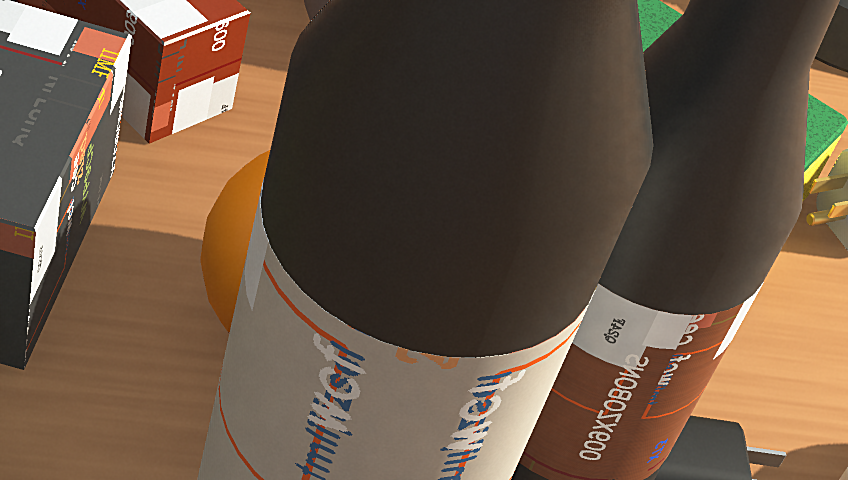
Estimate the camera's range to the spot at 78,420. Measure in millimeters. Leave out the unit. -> 486
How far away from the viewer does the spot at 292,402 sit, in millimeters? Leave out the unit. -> 357
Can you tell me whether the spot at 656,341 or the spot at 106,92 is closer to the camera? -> spot at 656,341
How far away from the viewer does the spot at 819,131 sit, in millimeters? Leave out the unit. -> 598
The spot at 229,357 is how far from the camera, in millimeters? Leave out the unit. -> 383
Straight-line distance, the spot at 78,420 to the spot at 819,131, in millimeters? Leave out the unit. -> 285
